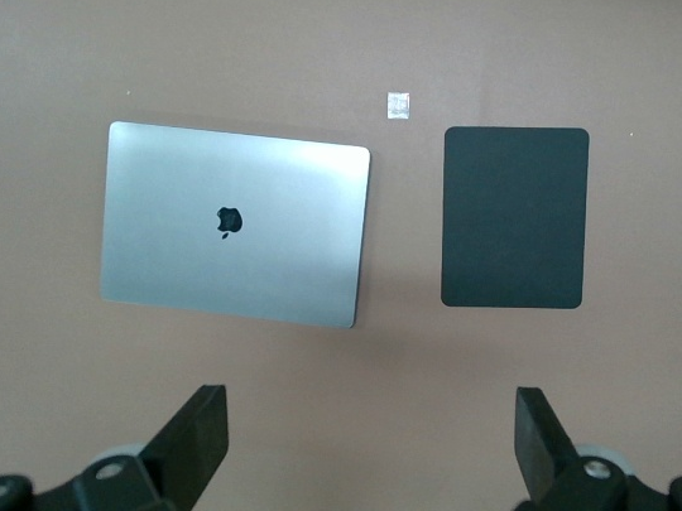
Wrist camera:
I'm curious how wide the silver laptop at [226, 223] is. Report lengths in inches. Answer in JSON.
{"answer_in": 8.2}
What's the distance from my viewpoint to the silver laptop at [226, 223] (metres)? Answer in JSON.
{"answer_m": 0.561}
